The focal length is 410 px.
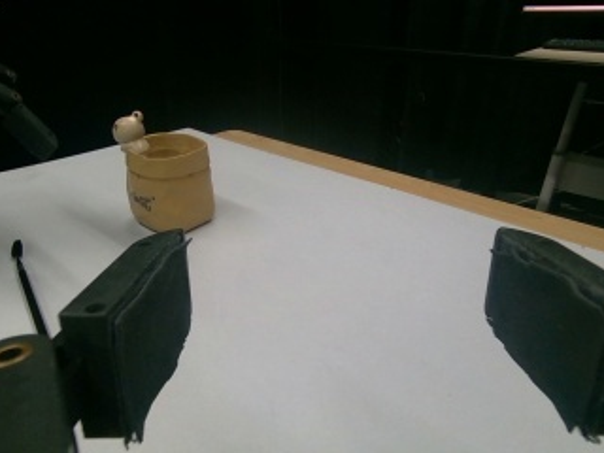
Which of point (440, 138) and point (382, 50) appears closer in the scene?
point (382, 50)

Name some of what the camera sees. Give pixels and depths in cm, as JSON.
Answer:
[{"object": "cup", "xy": [168, 184], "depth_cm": 35.9}, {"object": "brush", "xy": [27, 278], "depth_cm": 31.7}]

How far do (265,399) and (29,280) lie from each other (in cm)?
22.2

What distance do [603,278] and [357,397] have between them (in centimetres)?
18.2

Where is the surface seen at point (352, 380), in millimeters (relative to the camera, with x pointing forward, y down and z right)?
(239, 90, 29)

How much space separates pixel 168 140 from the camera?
0.40 meters

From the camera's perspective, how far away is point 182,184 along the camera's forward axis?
364mm

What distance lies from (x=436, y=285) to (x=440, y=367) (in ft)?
0.28

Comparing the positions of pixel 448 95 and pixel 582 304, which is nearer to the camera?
pixel 582 304

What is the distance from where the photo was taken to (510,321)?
8.4 centimetres

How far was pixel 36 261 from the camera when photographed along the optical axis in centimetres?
34.3

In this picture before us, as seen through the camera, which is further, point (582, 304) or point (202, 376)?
point (202, 376)

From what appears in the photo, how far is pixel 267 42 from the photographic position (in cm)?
144.7

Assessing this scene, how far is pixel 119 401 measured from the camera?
0.211 ft

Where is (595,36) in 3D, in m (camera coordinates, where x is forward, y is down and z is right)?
(1.468, -0.684, 1.057)

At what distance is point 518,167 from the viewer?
6.333ft

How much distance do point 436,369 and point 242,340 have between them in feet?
0.40

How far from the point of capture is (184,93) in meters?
1.28
